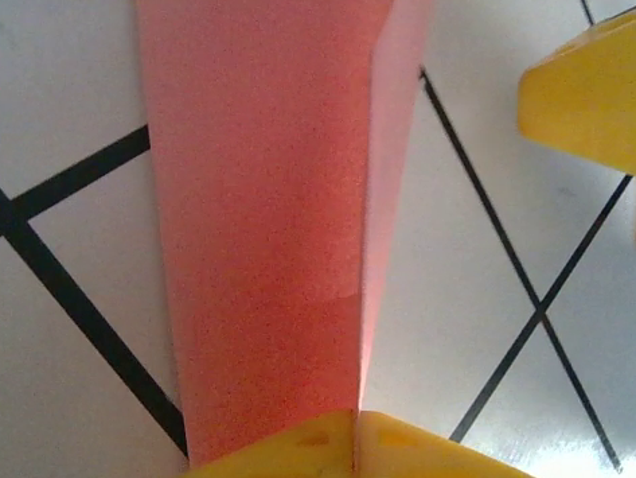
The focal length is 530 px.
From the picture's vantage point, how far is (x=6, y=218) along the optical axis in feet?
0.275

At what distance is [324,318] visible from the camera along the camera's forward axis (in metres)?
0.111

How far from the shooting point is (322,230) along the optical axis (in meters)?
0.113

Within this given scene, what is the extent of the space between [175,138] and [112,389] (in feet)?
0.149

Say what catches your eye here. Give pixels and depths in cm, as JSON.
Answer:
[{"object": "narrow paper plane", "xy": [265, 187], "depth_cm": 10.7}]

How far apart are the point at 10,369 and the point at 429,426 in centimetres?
9.2

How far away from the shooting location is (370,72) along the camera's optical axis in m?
0.124

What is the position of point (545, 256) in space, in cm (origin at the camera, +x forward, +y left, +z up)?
(16.5, -7.2, -0.5)

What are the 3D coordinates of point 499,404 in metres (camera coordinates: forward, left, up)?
(0.145, -0.051, -0.046)

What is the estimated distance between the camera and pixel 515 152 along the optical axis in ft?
0.527

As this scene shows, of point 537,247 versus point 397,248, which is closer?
point 397,248

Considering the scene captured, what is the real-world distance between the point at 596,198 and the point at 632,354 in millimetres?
60

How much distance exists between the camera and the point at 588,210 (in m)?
0.182

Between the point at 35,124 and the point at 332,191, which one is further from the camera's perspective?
the point at 332,191

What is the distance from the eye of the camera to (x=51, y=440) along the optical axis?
0.084 metres

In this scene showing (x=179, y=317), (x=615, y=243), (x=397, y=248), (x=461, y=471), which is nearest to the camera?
(x=461, y=471)

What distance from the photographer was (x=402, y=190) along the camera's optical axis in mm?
132

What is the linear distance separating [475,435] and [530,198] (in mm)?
73
